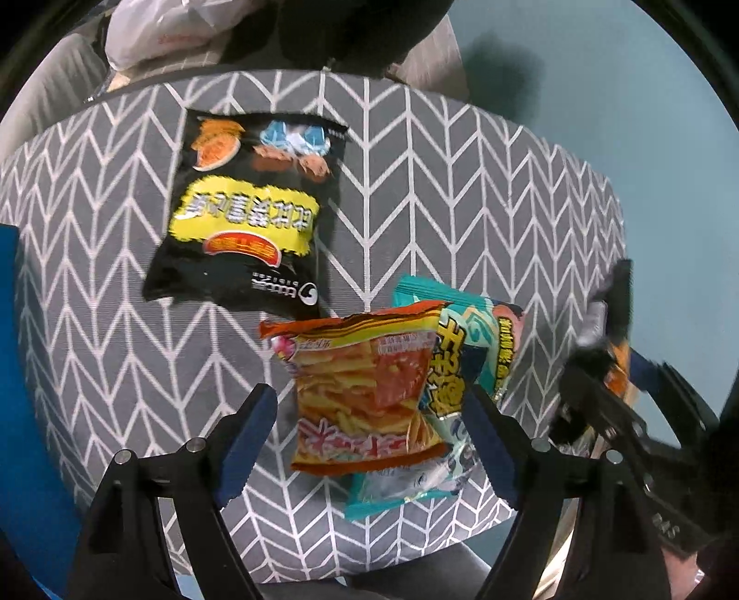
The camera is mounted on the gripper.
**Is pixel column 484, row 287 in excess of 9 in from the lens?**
no

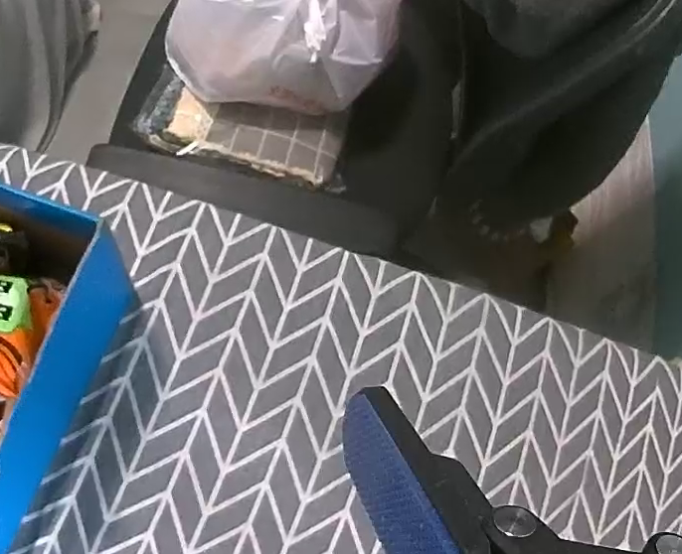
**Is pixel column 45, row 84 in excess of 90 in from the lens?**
no

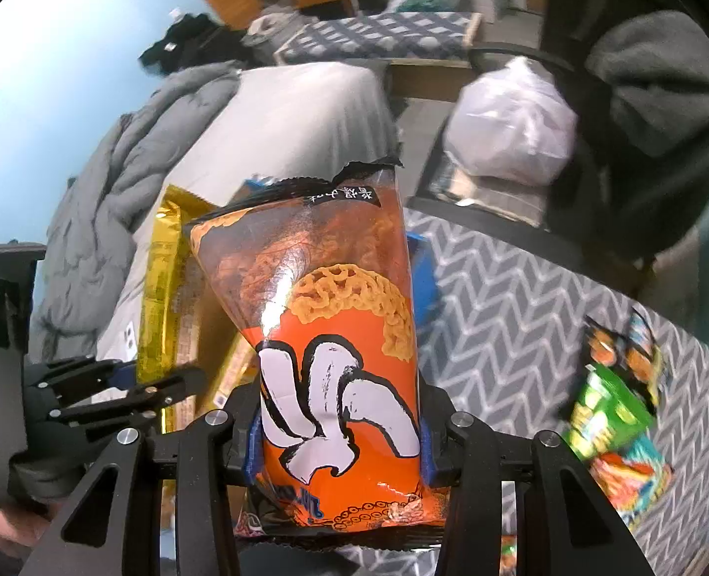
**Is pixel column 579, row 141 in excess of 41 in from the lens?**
no

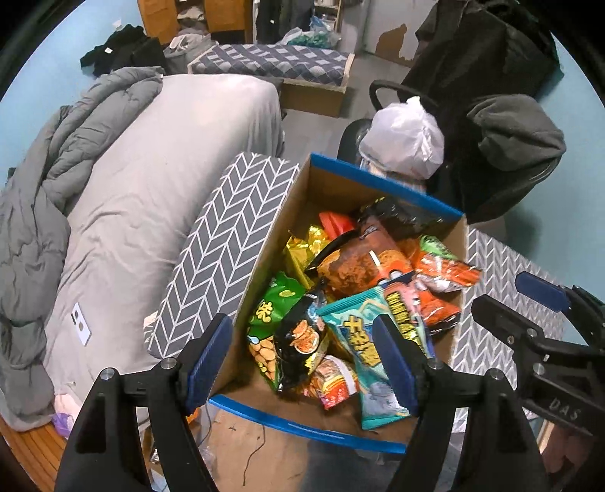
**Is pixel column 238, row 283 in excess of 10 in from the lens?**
yes

